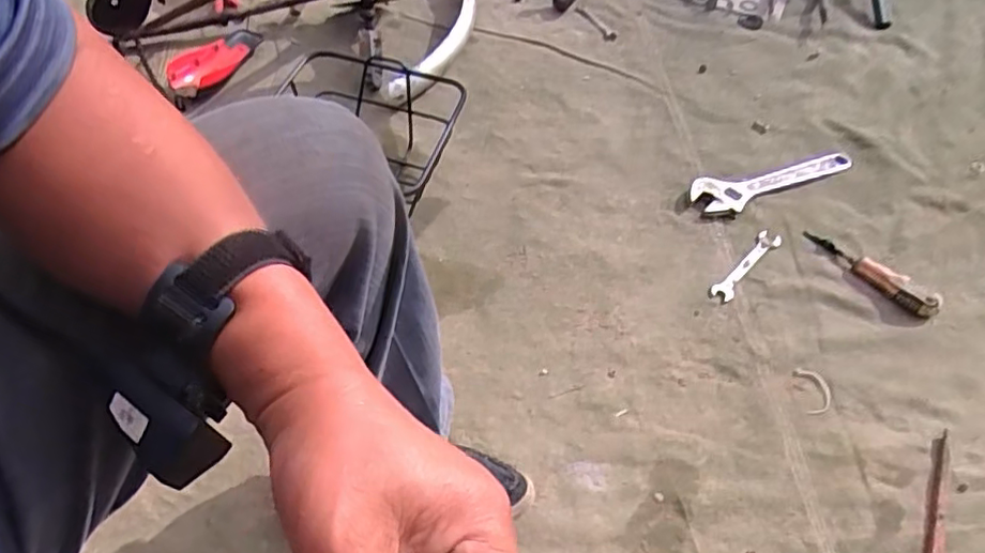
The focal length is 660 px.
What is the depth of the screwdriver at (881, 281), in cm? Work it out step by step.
Edges: (803, 232), (938, 313)
True size across the line of sight ≈ 21.0 cm
Size in the image = √((938 − 803)² + (313 − 232)²) = 157 px
Depth = focal length × true size ÷ size in the image = 660 × 21.0 ÷ 157 = 88.3 cm
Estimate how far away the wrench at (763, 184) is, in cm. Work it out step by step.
Edges: (687, 196), (852, 167)
True size across the line of sight ≈ 24.4 cm
Size in the image = √((852 − 687)² + (196 − 167)²) = 168 px
Depth = focal length × true size ÷ size in the image = 660 × 24.4 ÷ 168 = 95.9 cm
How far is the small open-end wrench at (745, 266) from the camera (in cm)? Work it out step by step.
Edges: (778, 234), (719, 301)
True size across the line of sight ≈ 12.1 cm
Size in the image = √((778 − 719)² + (301 − 234)²) = 89 px
Depth = focal length × true size ÷ size in the image = 660 × 12.1 ÷ 89 = 89.7 cm
